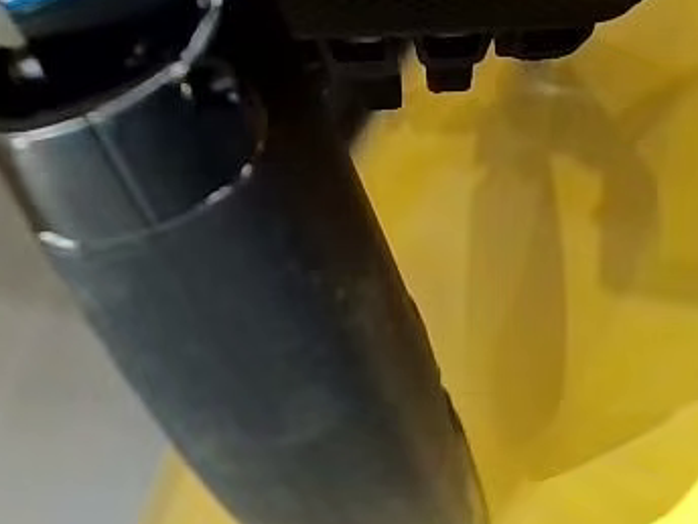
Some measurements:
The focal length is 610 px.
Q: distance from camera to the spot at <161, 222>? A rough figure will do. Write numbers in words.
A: Six centimetres
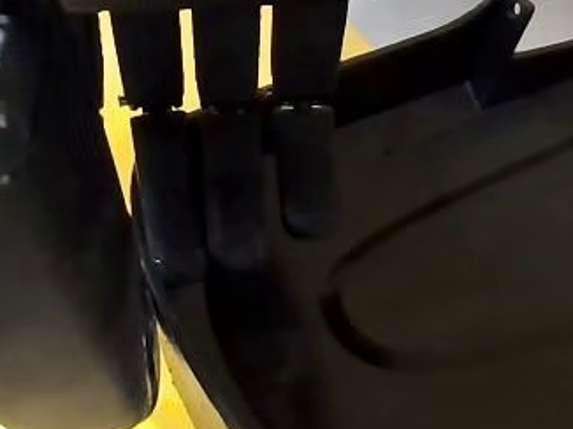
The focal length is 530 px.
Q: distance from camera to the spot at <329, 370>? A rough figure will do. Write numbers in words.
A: Thirteen centimetres
